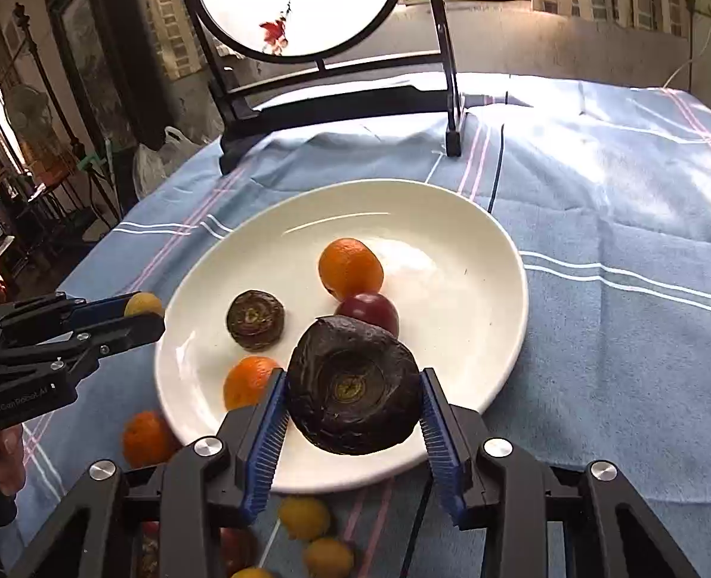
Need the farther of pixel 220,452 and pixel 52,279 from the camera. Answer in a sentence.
That's pixel 52,279.
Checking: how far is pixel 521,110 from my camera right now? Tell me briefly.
Approximately 43.7 cm.
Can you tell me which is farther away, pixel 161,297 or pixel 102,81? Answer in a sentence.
Pixel 102,81 is the more distant one.
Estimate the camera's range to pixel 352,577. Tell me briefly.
13.9 cm from the camera.
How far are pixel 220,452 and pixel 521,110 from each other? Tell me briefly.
Straight line: 53.4 cm.
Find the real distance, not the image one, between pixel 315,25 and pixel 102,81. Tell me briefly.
About 151.3 cm.
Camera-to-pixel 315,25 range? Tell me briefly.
38.8 cm, roughly.
